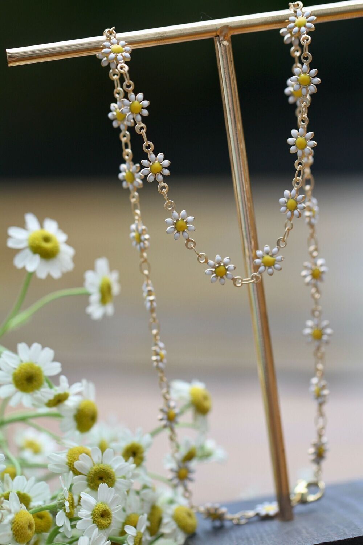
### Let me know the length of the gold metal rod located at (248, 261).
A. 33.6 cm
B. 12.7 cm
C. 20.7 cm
B

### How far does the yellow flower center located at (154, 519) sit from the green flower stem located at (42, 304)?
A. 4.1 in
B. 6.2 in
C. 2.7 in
C

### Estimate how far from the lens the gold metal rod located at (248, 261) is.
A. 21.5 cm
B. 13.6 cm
A

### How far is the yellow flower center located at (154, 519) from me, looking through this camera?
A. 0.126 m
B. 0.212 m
B

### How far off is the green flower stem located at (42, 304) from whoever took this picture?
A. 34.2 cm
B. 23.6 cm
B

